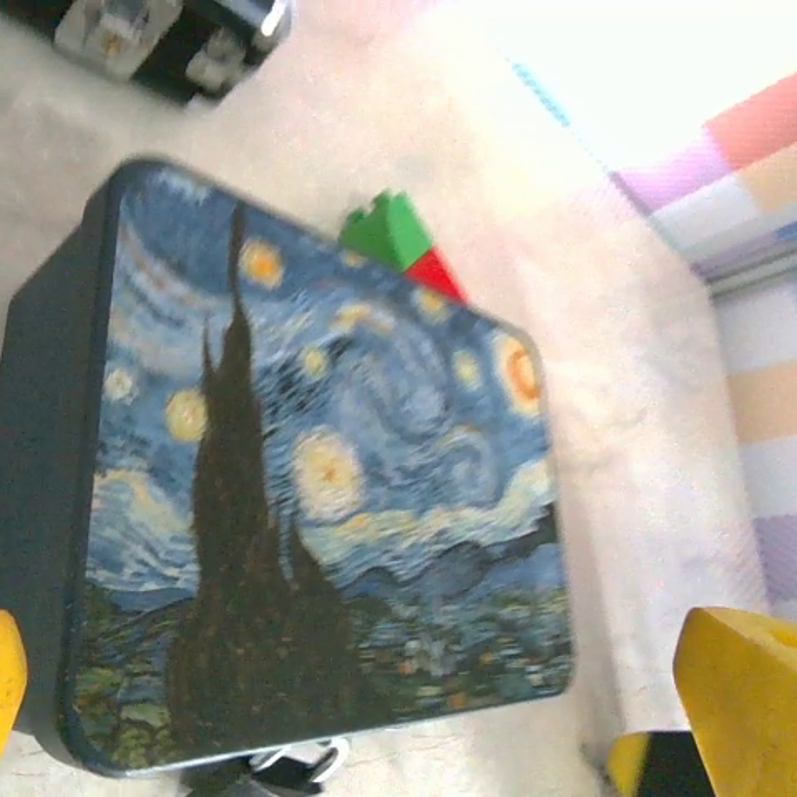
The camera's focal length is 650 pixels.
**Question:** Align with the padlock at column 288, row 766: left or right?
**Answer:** left

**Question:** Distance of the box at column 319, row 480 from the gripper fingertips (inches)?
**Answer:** 2.7 inches

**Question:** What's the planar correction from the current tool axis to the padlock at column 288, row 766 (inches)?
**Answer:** 0.6 inches left, 4.0 inches down

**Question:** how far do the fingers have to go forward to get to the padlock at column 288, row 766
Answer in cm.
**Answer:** 5.2 centimeters

